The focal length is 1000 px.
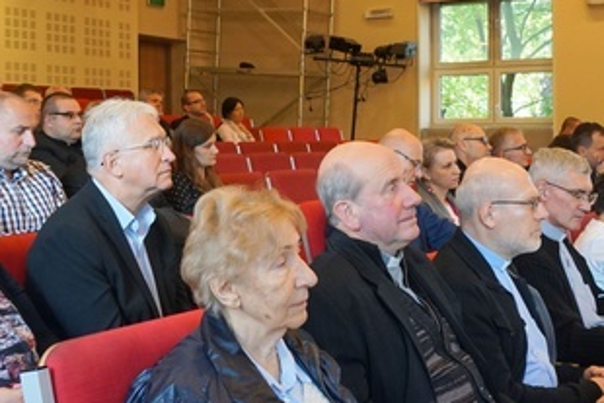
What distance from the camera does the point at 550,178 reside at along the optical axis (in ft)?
11.1

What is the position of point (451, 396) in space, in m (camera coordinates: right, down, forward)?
(0.32, 0.42, 2.18)

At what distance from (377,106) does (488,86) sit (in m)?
1.37

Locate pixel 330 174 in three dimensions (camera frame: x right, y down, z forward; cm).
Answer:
(7, -6, 232)

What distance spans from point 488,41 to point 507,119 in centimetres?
95

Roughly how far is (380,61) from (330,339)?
9.78m

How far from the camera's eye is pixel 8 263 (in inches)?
102

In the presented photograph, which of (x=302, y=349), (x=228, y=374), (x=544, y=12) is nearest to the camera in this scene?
(x=228, y=374)

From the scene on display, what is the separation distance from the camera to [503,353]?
254 centimetres

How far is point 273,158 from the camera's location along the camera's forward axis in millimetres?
7024

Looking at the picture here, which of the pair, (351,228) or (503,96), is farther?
(503,96)

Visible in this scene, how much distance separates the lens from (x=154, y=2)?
12182 millimetres

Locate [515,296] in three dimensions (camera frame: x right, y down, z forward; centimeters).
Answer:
(57, 26, 269)

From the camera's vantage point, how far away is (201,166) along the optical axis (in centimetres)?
464

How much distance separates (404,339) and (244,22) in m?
11.1

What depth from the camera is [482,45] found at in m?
11.6

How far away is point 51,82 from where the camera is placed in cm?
1079

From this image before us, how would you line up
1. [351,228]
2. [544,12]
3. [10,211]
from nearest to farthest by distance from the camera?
1. [351,228]
2. [10,211]
3. [544,12]

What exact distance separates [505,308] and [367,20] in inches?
386

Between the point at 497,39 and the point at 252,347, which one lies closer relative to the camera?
the point at 252,347

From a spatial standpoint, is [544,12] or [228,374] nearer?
[228,374]

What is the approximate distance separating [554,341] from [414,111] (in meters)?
9.09

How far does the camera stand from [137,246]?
2680 mm
